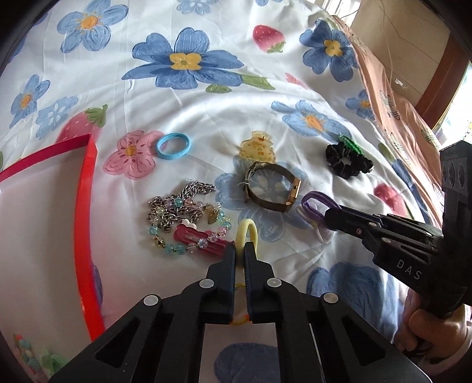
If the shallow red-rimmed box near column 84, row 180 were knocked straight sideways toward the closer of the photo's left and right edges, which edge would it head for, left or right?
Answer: Left.
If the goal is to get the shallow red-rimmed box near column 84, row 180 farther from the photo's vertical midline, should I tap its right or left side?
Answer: Right.
